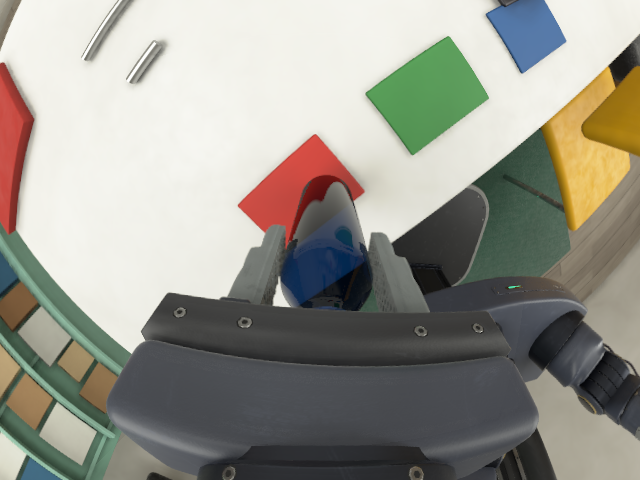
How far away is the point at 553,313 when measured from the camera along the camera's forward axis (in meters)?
0.365

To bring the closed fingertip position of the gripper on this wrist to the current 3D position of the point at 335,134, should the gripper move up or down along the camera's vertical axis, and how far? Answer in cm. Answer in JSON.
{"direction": "up", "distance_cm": 11.9}

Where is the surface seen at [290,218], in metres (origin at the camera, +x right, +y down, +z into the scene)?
(-0.036, -0.026, 0.319)

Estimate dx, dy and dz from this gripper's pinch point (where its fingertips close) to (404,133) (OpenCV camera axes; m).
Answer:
(0.090, -0.121, 0.104)

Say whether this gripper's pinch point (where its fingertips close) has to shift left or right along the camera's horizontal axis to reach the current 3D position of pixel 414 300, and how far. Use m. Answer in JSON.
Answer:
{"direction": "right", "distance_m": 0.034}

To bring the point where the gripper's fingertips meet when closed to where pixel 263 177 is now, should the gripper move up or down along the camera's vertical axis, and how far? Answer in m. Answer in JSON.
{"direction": "up", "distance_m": 0.075}

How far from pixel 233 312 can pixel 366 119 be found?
260mm

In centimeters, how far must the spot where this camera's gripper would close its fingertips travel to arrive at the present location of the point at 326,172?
15.0

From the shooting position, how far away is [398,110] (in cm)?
25.6

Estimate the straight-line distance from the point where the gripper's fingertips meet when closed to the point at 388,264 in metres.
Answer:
0.049

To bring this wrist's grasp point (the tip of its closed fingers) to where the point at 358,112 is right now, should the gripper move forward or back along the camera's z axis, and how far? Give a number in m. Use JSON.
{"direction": "forward", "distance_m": 0.100}

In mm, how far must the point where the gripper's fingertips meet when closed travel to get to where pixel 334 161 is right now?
152

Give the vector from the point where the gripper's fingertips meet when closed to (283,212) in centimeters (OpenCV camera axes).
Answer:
(-4.9, -3.5, 15.2)

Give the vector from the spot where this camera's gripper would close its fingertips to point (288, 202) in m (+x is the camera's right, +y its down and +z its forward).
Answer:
(-0.042, -0.046, 0.146)

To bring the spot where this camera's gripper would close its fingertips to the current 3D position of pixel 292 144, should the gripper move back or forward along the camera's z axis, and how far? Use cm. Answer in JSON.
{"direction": "forward", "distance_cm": 11.8}

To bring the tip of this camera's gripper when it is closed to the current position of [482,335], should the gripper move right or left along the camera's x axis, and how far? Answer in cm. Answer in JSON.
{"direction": "right", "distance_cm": 4.6}

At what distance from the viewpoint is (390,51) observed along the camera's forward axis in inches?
9.00

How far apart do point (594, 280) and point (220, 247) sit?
2691 millimetres

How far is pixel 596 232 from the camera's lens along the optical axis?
114.5cm

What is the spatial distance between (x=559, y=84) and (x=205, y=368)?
1.552ft
